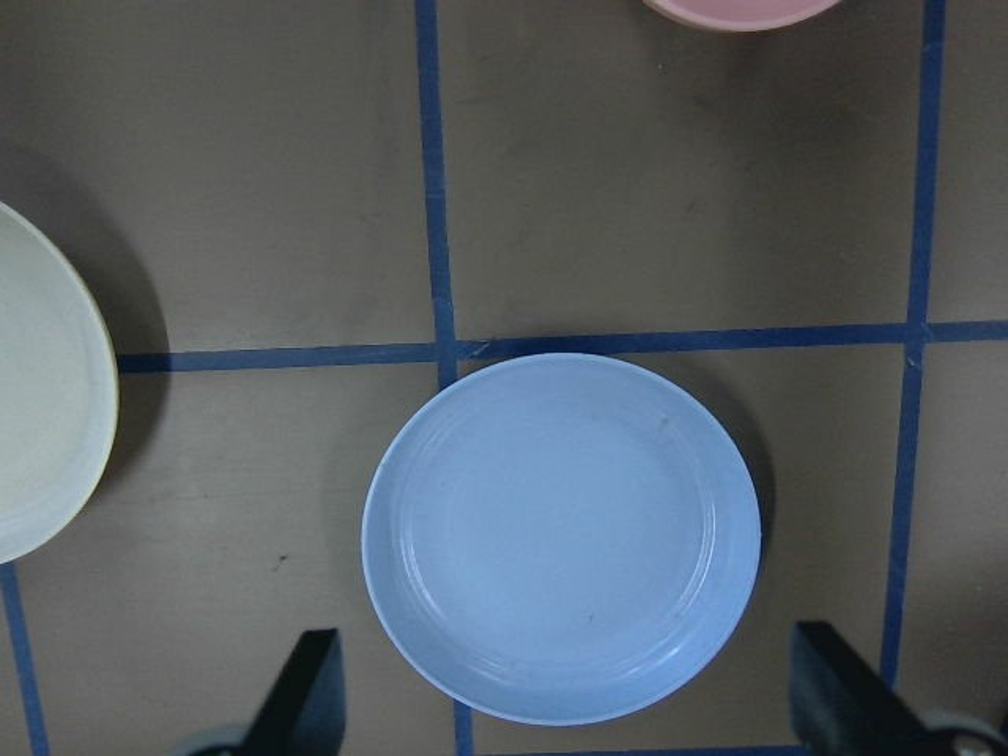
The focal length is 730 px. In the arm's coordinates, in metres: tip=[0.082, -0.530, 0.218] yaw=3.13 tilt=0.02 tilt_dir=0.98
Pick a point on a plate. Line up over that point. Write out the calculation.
Plate: pixel (561, 531)
Going straight down, the gripper lands at: (536, 435)
Gap right in the image ≈ 0.013 m
Gap up in the image ≈ -0.054 m
Image right, in the arm's axes = (cos(yaw), sin(yaw)) = (cos(3.13), sin(3.13)) = (-1.000, 0.012)
Image up, in the arm's axes = (-sin(yaw), cos(yaw)) = (-0.012, -1.000)
Move = gap right · image right + gap up · image up = 0.013 · (-1.000, 0.012) + (-0.054) · (-0.012, -1.000) = (-0.012, 0.054) m
Target = tip + move = (0.082, -0.530) + (-0.012, 0.054) = (0.070, -0.476) m
Distance to move = √((-0.012)² + 0.054²) = 0.055 m
Lined up to begin with (within 0.02 m)? 0.055 ≥ 0.02, so no
